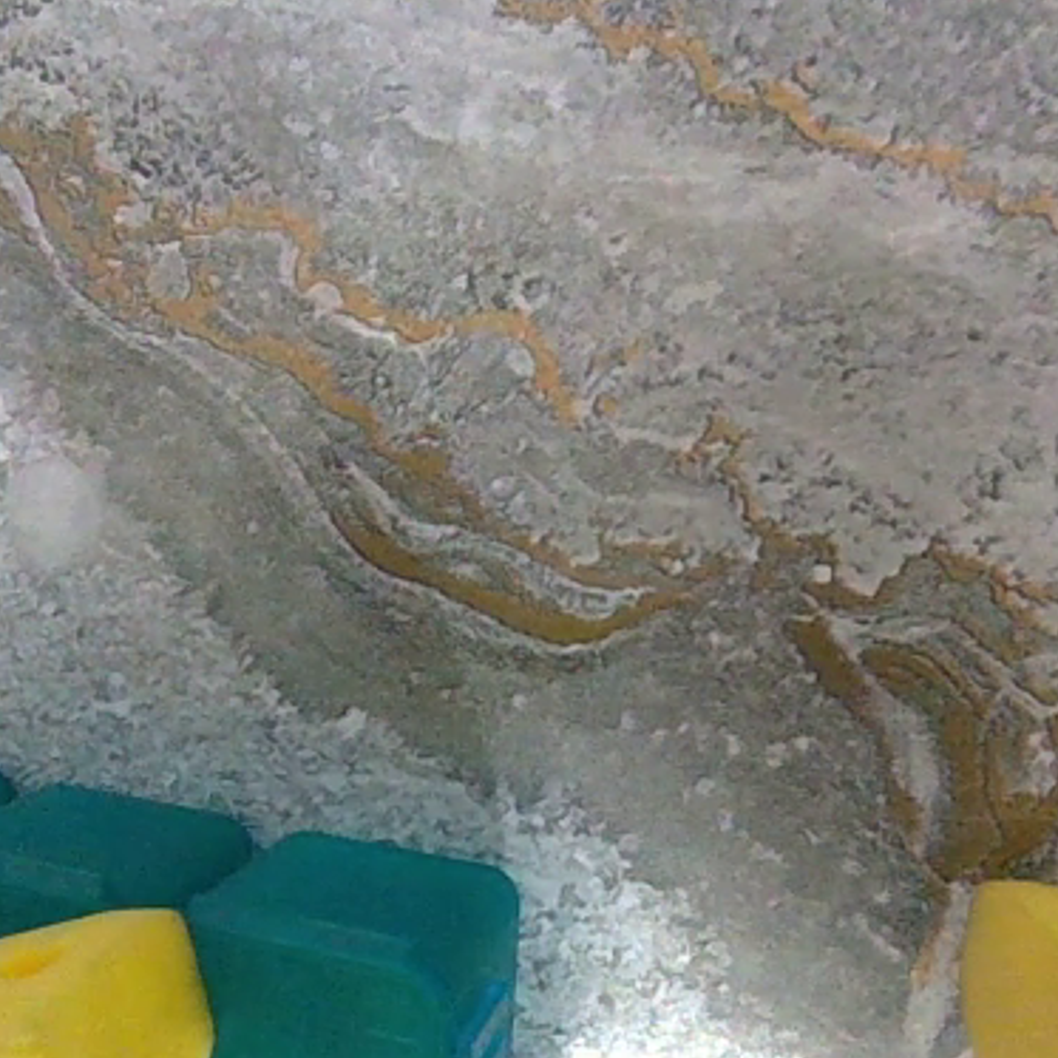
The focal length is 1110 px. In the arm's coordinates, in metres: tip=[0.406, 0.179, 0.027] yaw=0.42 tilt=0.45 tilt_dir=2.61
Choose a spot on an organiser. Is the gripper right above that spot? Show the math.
Organiser: at (347, 937)
Spot straight below the gripper: (610, 884)
Error right in the image ≈ -0.018 m
Error up in the image ≈ 0.002 m
Image right, in the arm's axes = (cos(yaw), sin(yaw)) = (cos(0.42), sin(0.42)) = (0.913, 0.408)
Image up, in the arm's axes = (-sin(yaw), cos(yaw)) = (-0.408, 0.913)
Move = error right * image right + error up * image up = -0.018 * (0.913, 0.408) + 0.002 * (-0.408, 0.913) = (-0.017, -0.006) m
Target = tip + move = (0.406, 0.179) + (-0.017, -0.006) = (0.389, 0.173) m
Length of the move = sqrt((-0.017)^2 + (-0.006)^2) = 0.018 m
Lined up (within 0.02 m)? 0.018 < 0.02, so yes
